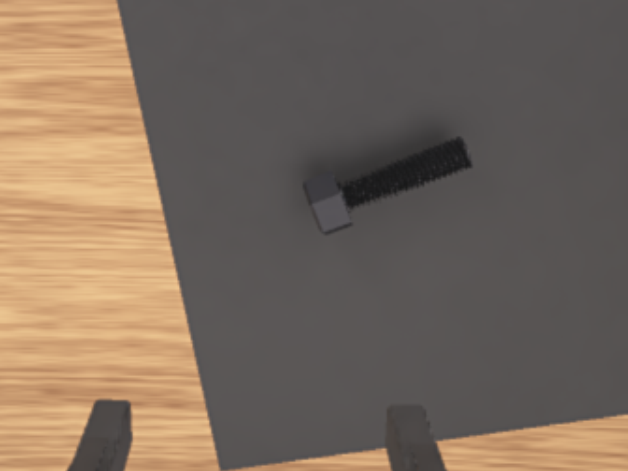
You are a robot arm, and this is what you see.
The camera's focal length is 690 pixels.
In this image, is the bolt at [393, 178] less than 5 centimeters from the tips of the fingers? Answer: nope
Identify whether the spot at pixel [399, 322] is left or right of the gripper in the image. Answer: right
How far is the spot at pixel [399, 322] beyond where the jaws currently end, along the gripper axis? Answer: approx. 11 centimeters
